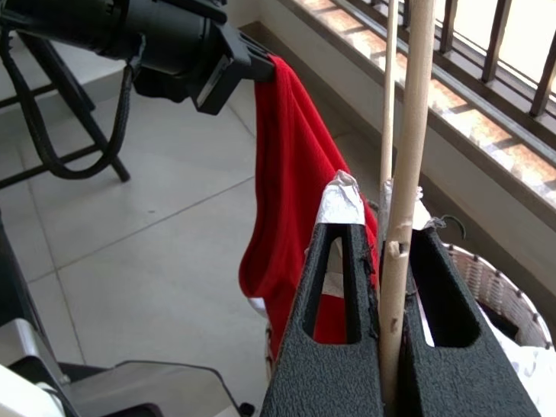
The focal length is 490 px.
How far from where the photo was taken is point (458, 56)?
100.4 centimetres

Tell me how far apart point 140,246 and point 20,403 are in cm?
81.2

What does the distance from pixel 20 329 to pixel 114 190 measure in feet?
2.805

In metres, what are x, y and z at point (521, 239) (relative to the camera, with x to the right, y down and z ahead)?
(0.475, 0.061, 0.919)

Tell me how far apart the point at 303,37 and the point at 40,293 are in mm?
962

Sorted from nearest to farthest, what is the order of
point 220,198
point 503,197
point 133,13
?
1. point 133,13
2. point 503,197
3. point 220,198

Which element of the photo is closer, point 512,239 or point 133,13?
point 133,13

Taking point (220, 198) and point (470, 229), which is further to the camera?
point (220, 198)

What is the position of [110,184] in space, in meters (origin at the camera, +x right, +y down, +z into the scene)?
(-0.451, -0.067, 1.410)

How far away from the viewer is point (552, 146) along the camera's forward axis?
83.9 cm

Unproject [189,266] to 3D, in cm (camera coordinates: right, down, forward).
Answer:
(-20.2, 13.5, 118.2)

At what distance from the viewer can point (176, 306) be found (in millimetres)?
1115

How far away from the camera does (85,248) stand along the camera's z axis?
1.266m

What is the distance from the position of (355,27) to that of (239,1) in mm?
560

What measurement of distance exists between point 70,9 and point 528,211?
815 millimetres

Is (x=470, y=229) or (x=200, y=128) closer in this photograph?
(x=470, y=229)

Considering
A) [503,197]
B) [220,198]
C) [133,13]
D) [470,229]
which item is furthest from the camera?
[220,198]

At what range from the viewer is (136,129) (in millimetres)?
1550

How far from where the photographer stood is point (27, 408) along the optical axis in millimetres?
451

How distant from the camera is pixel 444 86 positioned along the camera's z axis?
103.6 cm

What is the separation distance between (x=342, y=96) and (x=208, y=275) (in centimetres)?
62.2

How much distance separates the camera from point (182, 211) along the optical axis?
1.301 m

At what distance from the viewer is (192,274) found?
3.821ft
